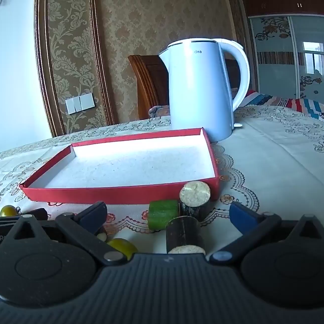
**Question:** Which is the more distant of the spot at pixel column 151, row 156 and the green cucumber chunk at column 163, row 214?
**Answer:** The spot at pixel column 151, row 156

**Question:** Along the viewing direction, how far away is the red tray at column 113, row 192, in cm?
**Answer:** Around 23.5 cm

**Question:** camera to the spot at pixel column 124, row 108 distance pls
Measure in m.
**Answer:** Around 1.284 m

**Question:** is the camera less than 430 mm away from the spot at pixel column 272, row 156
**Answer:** Yes

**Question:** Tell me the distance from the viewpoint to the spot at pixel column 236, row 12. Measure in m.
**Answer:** Around 2.035 m

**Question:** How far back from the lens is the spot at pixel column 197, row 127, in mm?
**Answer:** Around 403 mm

